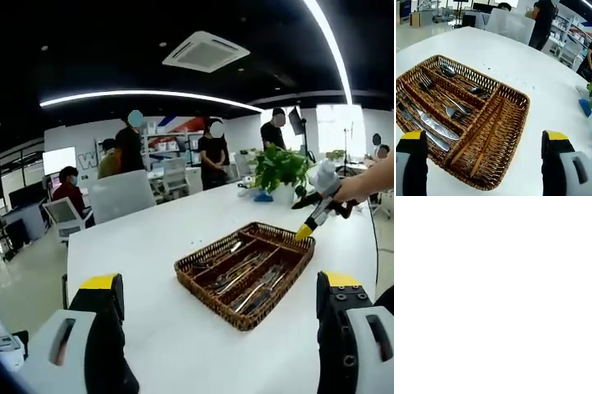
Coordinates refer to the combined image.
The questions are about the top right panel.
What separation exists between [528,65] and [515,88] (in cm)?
23.4

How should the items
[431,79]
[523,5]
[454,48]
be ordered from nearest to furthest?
[431,79] < [454,48] < [523,5]

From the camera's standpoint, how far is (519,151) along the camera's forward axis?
0.222 m

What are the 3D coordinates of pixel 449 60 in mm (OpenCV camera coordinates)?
(-147, -125, 307)

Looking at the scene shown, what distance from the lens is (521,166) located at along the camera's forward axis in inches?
7.79

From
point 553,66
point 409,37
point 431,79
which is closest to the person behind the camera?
point 431,79

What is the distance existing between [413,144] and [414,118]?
0.180 metres

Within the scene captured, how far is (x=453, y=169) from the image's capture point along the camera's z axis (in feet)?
0.520

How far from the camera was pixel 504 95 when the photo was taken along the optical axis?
0.308 m

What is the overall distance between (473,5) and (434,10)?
1968 millimetres

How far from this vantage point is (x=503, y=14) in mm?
750

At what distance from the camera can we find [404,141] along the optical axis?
61 mm

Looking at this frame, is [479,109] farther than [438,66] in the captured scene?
No

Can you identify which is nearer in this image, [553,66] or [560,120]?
[560,120]

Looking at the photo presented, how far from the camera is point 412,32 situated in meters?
2.481

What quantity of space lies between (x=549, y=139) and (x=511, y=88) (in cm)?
20.9

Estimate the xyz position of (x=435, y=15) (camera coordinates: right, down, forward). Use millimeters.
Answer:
(-2805, -4039, 3281)

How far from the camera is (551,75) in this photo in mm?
520

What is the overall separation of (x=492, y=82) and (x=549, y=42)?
263.4 cm

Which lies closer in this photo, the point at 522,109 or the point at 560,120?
the point at 522,109

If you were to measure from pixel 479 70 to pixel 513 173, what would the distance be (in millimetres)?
356

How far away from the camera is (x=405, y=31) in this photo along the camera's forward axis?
2531 millimetres

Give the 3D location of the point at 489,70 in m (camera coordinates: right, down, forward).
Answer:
(-0.017, -0.107, 0.397)
